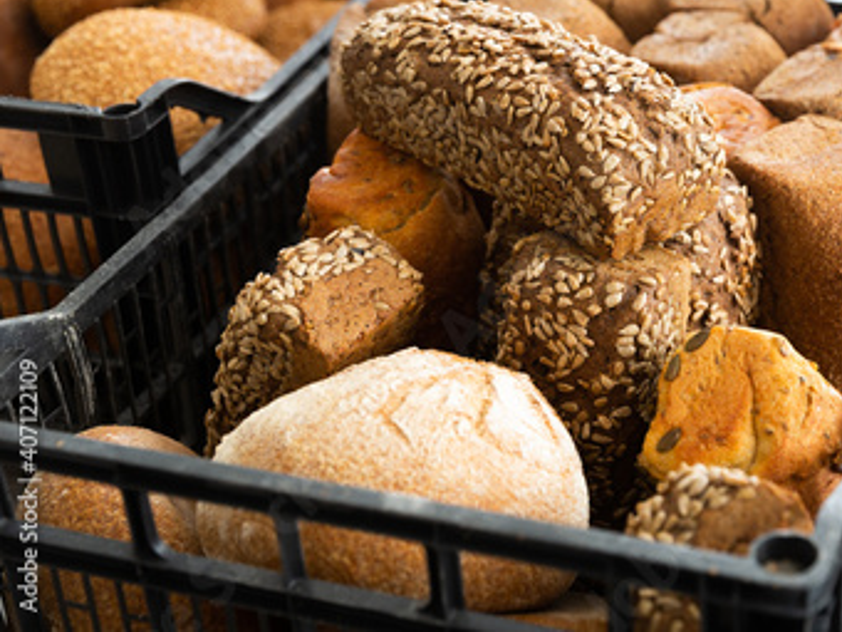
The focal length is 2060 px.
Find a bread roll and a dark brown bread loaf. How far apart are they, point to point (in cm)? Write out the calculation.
Bread roll: at (417, 459), depth: about 84.2 cm
Dark brown bread loaf: at (538, 120), depth: about 93.4 cm
Difference in the image plane: about 15.0 cm
Depth difference = 93.4 - 84.2 = 9.2 cm
Total distance = sqrt(difference in the image plane^2 + depth difference^2) = sqrt(15.0^2 + 9.2^2) = 17.6 cm
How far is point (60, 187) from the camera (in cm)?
103.9
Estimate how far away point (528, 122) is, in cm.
93.6
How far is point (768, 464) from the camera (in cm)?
87.1
